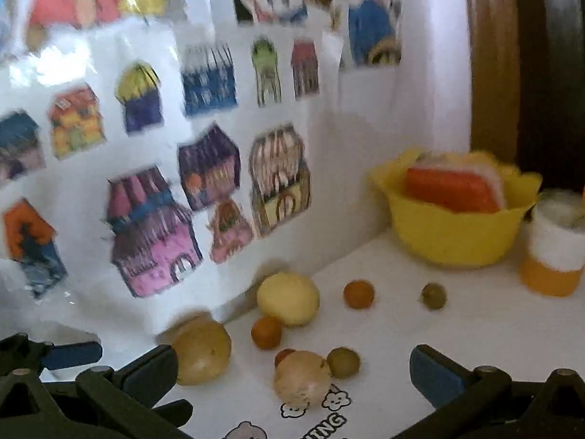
Could you tell me the width of the small round orange fruit at <266, 330>? I need it in m. No need to be exact. 0.03 meters
The small round orange fruit at <266, 330> is how far from the camera? I need it in m. No need to be exact. 0.34 meters
